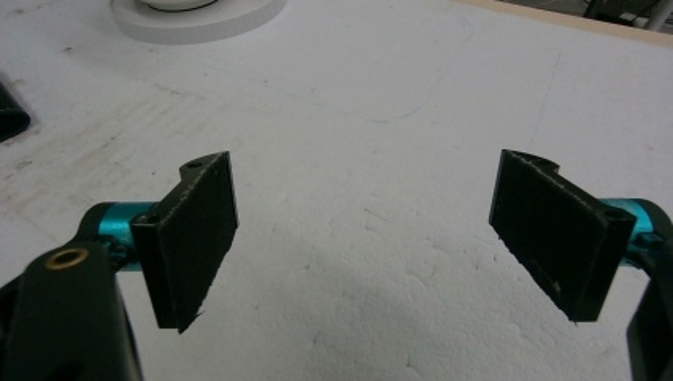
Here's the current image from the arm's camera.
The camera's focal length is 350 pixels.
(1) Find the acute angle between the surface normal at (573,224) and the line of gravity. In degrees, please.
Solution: 84
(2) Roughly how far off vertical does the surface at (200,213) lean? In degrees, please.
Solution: 4
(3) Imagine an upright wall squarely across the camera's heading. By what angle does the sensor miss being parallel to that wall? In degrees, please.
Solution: 50
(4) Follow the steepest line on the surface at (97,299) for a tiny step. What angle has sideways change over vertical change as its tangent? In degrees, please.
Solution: 66
